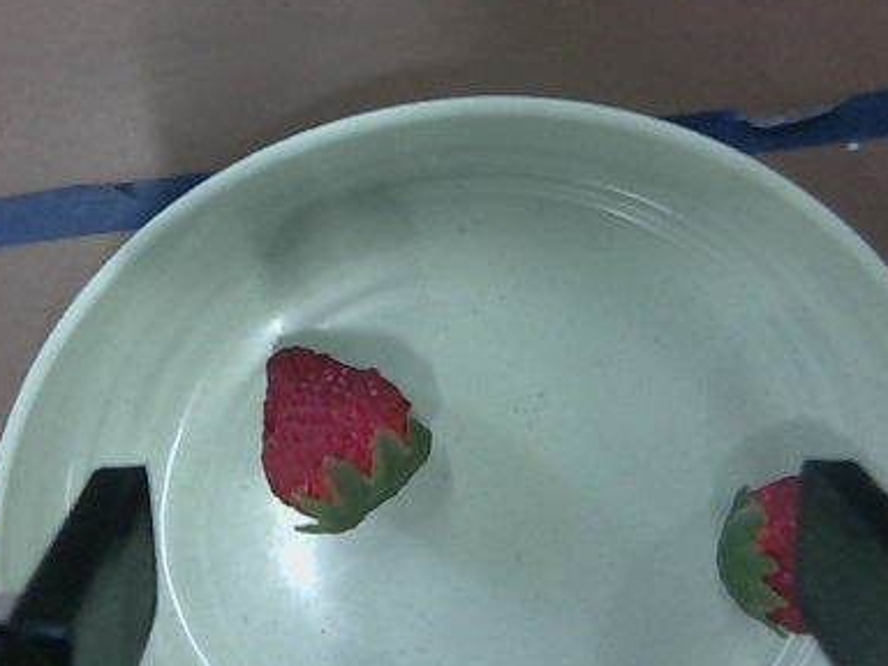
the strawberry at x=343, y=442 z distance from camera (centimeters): 19.8
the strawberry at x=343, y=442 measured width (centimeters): 2.9
